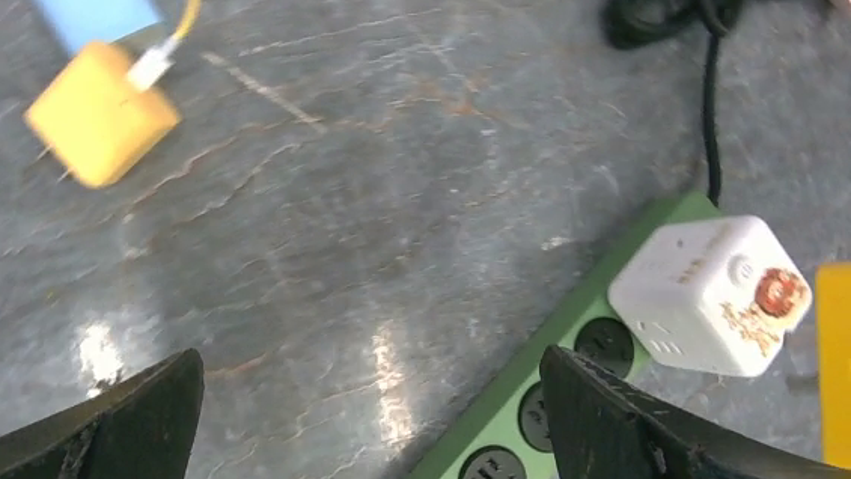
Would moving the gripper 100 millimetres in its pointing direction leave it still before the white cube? No.
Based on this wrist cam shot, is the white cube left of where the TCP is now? No.
